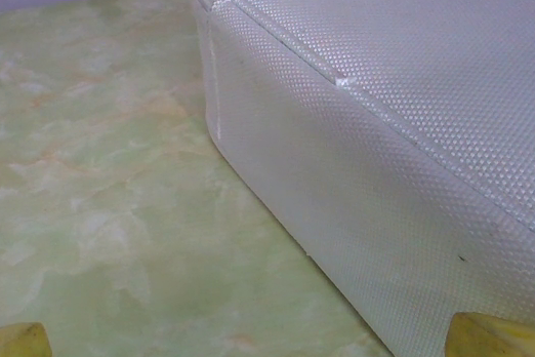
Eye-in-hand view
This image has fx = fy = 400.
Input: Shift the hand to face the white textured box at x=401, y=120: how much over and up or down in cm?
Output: Right by 4.1 cm, up by 4.3 cm.
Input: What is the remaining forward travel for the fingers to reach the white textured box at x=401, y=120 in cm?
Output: 3.4 cm.
